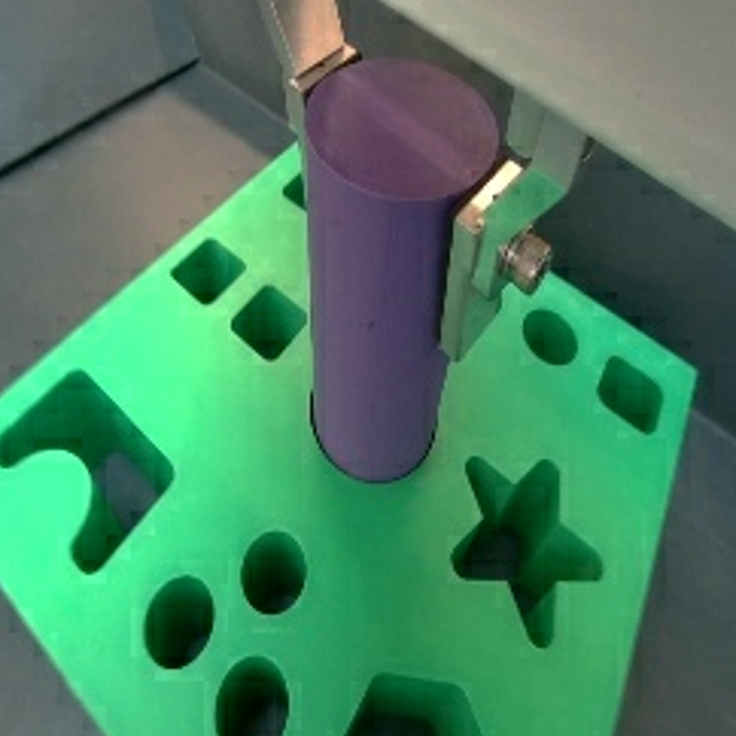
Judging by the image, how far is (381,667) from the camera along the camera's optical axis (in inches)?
5.97

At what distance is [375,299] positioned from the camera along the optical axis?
124 mm

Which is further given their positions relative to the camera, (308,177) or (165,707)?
(165,707)

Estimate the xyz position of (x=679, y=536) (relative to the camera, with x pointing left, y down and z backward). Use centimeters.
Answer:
(-15.8, 6.4, -23.9)

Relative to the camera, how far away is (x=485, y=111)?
4.87 inches

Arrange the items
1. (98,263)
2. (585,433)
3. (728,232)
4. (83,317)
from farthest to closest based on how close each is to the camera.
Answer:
(98,263)
(83,317)
(728,232)
(585,433)

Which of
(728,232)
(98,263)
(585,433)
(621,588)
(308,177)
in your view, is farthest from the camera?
(98,263)

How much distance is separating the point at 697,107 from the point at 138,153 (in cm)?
36.9

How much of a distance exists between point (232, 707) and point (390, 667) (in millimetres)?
56

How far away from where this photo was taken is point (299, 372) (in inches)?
7.98

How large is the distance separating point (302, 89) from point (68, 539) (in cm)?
13.6

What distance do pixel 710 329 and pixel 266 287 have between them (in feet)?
0.79

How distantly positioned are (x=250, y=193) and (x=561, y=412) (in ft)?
0.58

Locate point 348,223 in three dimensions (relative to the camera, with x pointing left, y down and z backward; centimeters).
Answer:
(0.5, -2.6, -11.4)

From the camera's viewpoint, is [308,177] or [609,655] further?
[609,655]

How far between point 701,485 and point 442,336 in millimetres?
208

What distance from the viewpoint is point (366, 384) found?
144mm

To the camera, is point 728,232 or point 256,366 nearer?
point 256,366

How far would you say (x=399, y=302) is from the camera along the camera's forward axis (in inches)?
4.89

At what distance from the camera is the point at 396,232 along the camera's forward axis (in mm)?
111

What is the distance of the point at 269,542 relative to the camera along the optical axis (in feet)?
0.56

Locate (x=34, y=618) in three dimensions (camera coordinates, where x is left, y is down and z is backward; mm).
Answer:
(105, 59, -148)

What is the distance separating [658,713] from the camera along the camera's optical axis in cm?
19.9
